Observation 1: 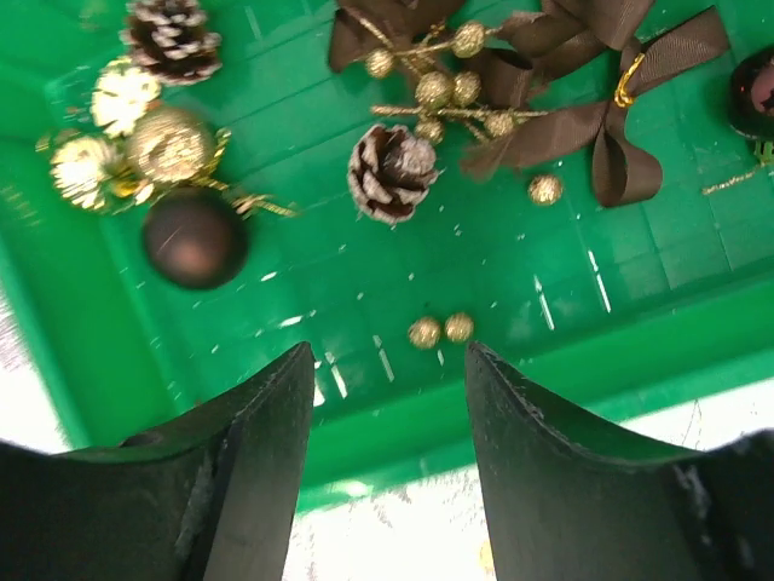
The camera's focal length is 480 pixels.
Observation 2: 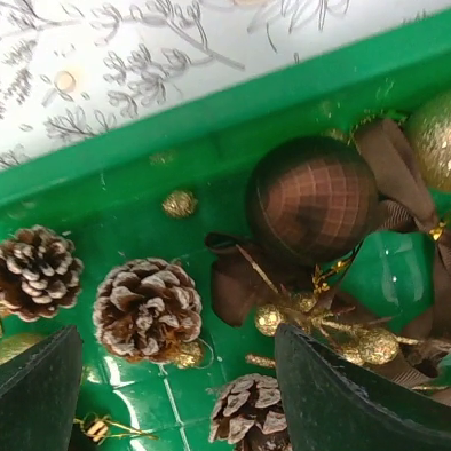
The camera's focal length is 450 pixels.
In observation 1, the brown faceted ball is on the left.
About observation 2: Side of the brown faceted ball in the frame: right.
